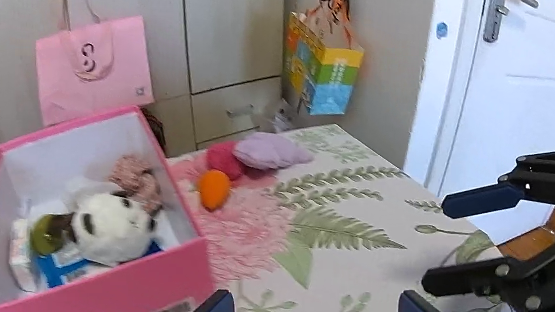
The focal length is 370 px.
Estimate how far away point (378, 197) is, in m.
0.49
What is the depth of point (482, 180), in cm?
104.8
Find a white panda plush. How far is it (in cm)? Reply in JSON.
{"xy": [111, 227], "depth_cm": 29.7}
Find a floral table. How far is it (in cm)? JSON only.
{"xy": [333, 222], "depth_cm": 44.4}
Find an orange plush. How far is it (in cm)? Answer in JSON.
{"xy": [215, 188], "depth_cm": 43.8}
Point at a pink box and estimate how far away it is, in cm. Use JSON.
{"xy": [90, 296], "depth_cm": 21.4}
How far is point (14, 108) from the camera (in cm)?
78.1
